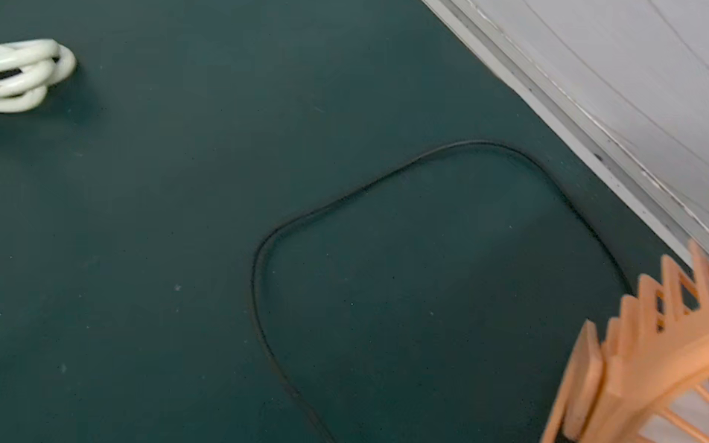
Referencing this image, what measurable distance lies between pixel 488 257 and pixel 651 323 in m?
0.117

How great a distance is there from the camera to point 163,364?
9.58 inches

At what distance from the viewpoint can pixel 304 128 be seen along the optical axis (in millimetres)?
298

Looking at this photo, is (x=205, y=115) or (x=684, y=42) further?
(x=205, y=115)

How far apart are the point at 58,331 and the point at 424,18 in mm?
259

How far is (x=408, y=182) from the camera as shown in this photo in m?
0.273

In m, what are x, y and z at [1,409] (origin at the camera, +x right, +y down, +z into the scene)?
(-0.142, 0.072, 0.244)

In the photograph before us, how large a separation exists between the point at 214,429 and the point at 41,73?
20.7 cm

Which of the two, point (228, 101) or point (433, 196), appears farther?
point (228, 101)

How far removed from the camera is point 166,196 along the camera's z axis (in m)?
0.286

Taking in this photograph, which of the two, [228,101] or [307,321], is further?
[228,101]

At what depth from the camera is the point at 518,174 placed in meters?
0.266

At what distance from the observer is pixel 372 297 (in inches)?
9.60

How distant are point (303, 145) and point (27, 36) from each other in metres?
0.191

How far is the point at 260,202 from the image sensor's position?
277mm

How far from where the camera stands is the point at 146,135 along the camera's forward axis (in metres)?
0.307

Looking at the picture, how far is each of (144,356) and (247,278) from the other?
52mm

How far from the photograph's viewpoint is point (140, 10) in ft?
1.175

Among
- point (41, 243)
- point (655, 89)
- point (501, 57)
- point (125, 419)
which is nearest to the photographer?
point (125, 419)

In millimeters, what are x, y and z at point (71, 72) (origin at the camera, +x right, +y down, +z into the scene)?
(-158, -81, 330)

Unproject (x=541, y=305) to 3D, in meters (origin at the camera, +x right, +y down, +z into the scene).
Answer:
(0.091, 0.038, 0.230)

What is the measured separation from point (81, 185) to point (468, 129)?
208 millimetres

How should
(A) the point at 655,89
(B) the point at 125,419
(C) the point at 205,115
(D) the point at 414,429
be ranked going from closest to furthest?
(D) the point at 414,429
(B) the point at 125,419
(A) the point at 655,89
(C) the point at 205,115
